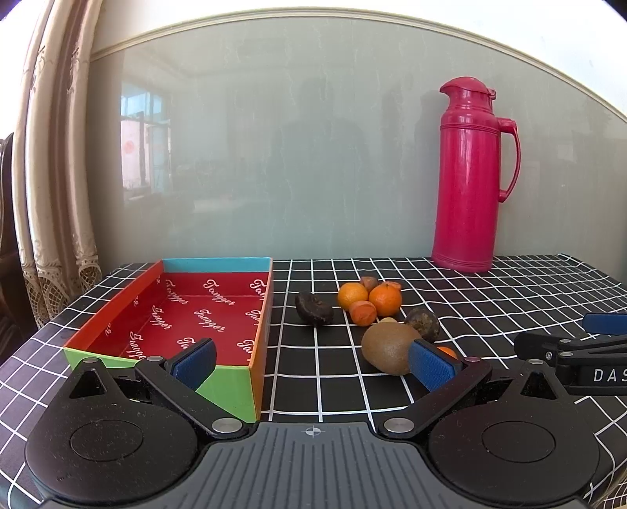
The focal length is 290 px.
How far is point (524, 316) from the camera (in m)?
0.338
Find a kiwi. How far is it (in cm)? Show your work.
Location: (386, 342)
Opposite edges: (380, 370), (395, 322)
Span in pixels = sqrt((395 - 380)^2 + (370 - 322)^2) = 50 px
True span: about 4.6 cm
Depth = focal length * true span / span in pixels = 290 * 4.6 / 50 = 26.7 cm
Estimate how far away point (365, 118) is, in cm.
52.8
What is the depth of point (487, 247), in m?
0.499
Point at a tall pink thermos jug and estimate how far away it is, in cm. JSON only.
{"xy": [471, 193], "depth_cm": 47.2}
